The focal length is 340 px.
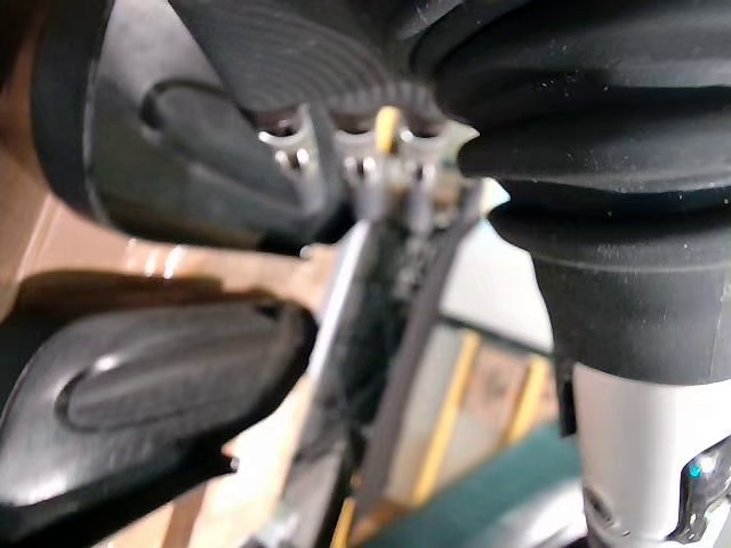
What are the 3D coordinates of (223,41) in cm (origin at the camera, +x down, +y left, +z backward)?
(-5.1, 3.2, -7.2)

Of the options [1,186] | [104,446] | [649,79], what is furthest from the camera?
[104,446]

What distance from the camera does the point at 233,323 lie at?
0.28 m

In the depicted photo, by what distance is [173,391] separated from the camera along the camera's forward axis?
0.793ft

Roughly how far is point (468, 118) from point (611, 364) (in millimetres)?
54

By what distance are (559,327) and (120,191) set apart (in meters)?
0.20

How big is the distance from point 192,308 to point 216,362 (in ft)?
0.20

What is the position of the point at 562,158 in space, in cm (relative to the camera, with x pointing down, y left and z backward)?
(-1.9, -2.8, -5.2)

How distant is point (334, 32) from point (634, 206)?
2.44 inches

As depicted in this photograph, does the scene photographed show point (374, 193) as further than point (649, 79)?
Yes

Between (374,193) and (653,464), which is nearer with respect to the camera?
(653,464)

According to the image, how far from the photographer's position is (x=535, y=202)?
6.6cm

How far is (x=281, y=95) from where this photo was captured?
0.287ft

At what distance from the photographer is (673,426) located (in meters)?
0.06

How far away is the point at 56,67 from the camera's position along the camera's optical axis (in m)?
0.12

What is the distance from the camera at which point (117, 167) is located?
0.16 metres

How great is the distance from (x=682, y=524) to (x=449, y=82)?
102 millimetres

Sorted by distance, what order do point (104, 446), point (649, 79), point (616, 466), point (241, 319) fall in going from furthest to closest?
point (241, 319) → point (104, 446) → point (616, 466) → point (649, 79)

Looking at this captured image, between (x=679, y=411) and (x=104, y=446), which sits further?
(x=104, y=446)

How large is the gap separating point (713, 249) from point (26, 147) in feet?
0.71

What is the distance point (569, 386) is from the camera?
0.245 ft

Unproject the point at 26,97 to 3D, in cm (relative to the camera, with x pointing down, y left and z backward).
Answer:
(-7.2, 13.3, -13.0)

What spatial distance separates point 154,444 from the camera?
243mm
